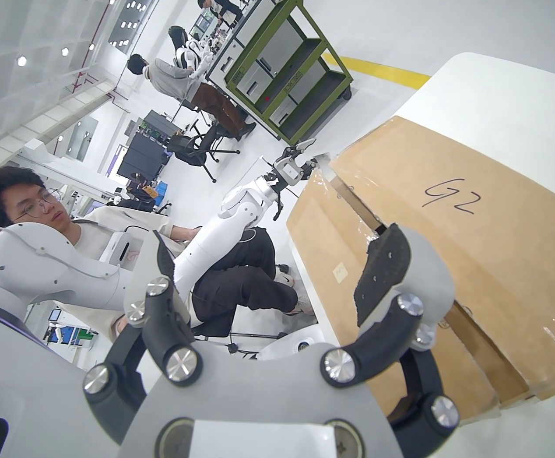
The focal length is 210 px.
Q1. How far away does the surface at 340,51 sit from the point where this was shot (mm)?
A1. 1828

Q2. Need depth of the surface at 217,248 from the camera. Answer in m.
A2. 0.508

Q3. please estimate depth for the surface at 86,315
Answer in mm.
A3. 629

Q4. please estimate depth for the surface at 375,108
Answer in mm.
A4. 1282

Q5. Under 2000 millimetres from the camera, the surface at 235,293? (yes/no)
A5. yes

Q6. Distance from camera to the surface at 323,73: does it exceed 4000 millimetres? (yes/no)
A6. no

